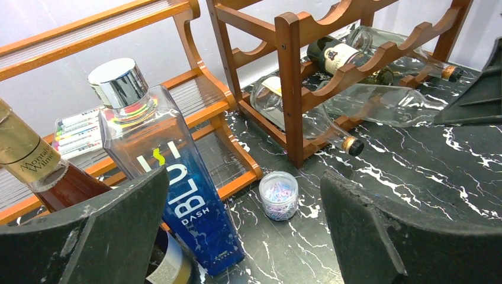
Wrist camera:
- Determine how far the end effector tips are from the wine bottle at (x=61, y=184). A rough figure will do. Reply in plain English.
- From the fingertips, the distance to the wine bottle at (x=61, y=184) comes to 15 centimeters.
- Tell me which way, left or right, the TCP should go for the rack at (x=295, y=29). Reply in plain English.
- Measured against the claw, the rack at (x=295, y=29) lies right.
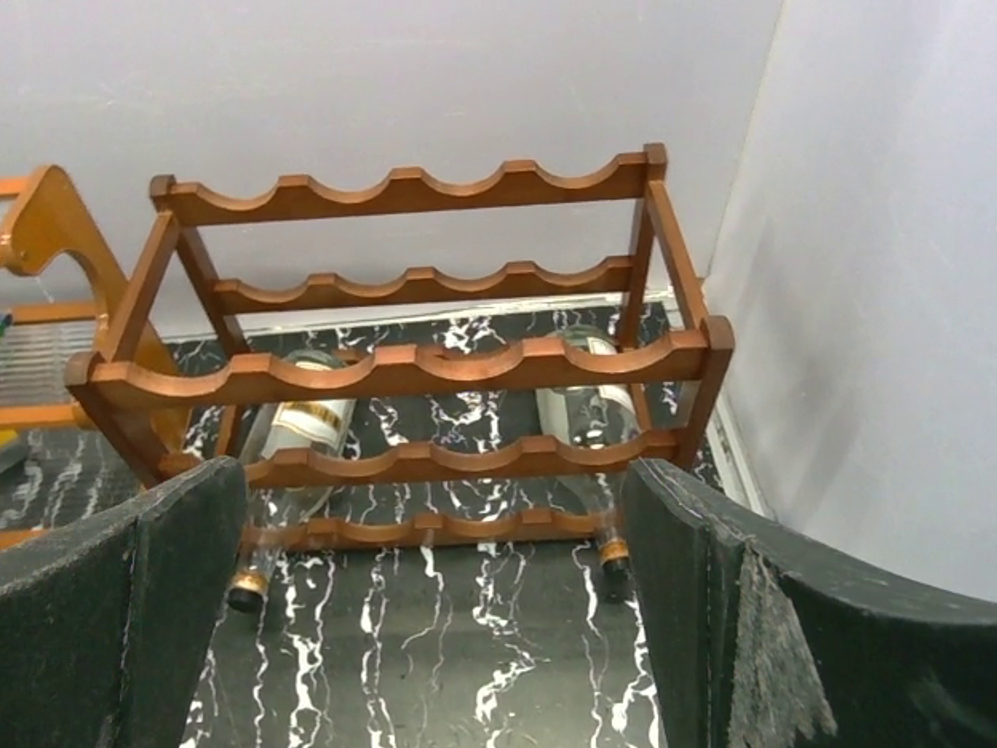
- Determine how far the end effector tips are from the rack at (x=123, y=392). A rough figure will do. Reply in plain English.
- From the fingertips, the distance to the rack at (x=123, y=392) comes to 38 centimeters.
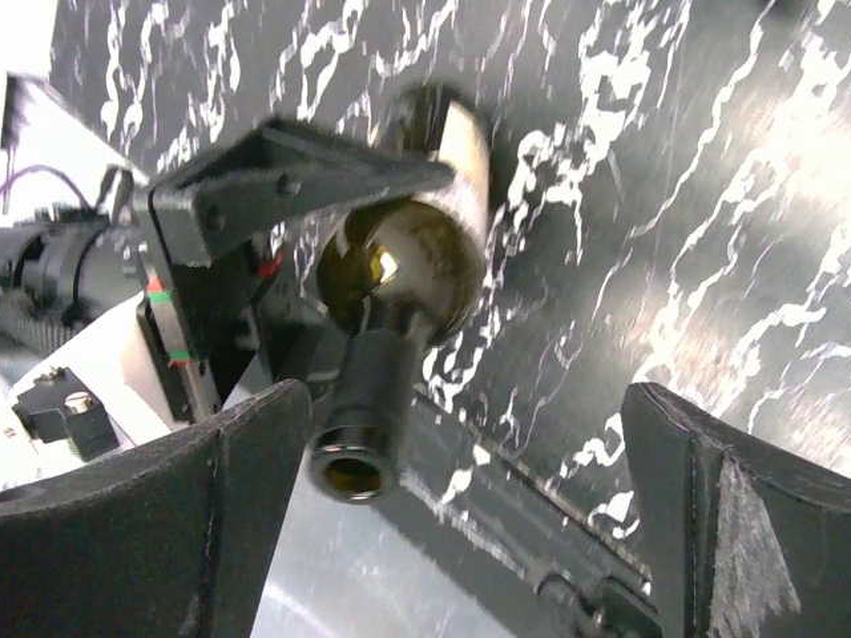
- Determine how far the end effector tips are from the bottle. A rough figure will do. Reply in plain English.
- From the fingertips, the distance to the bottle comes to 11 centimeters.
